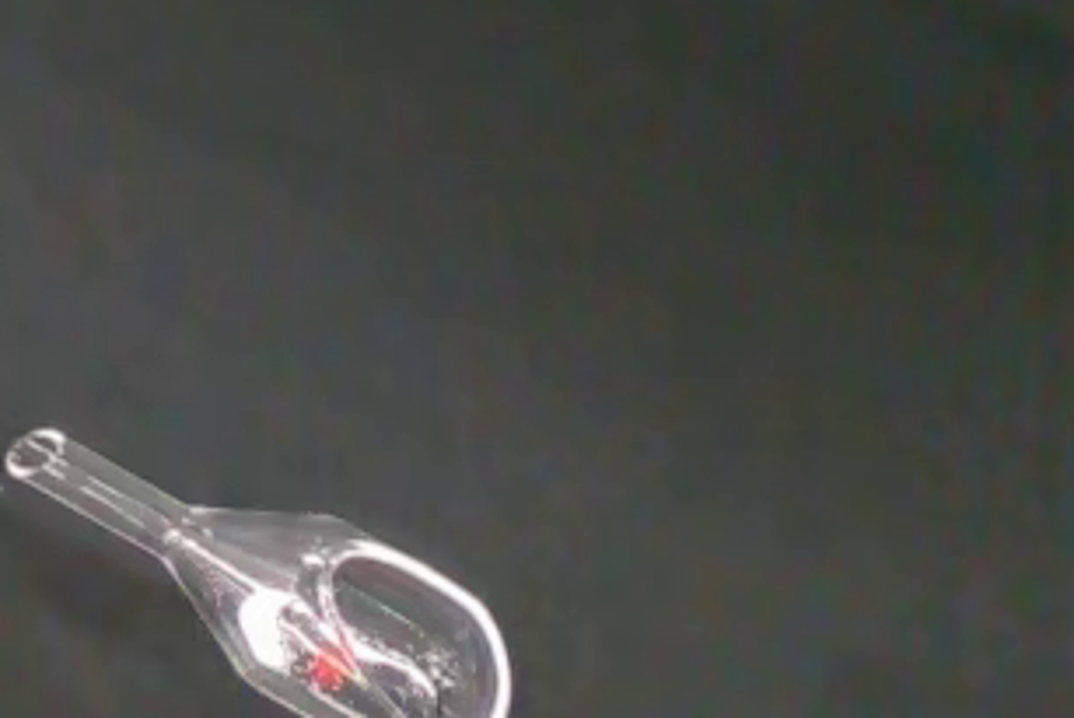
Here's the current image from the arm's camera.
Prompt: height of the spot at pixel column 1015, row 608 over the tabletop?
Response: It's 0.0 inches up.

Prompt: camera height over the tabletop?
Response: The camera is at 14.9 inches.

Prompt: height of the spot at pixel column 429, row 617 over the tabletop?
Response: It's 0.7 inches up.

